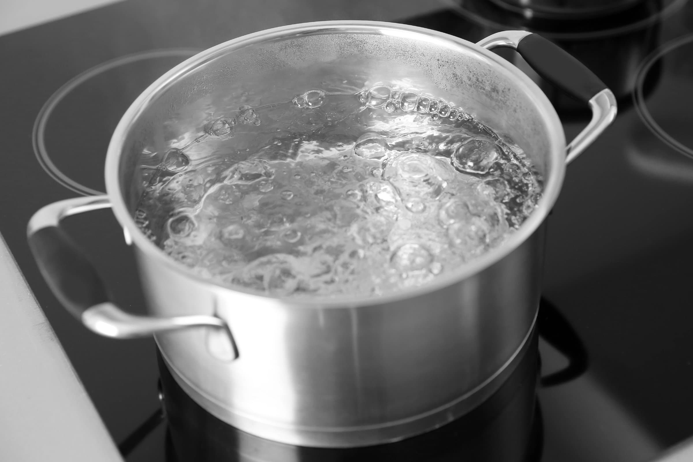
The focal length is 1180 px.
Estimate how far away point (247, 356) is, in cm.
58.0
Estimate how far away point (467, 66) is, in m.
0.70
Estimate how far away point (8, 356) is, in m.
0.69
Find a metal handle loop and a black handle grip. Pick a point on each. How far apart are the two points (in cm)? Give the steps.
Metal handle loop: pixel (89, 285), depth ≈ 57.8 cm
Black handle grip: pixel (66, 270), depth ≈ 58.7 cm
Offset in the image plane ≈ 1.5 cm
Depth offset = 58.7 − 57.8 = 0.9 cm
Distance = √(offset in the image plane² + depth offset²) = √(1.5² + 0.9²) = 1.7 cm
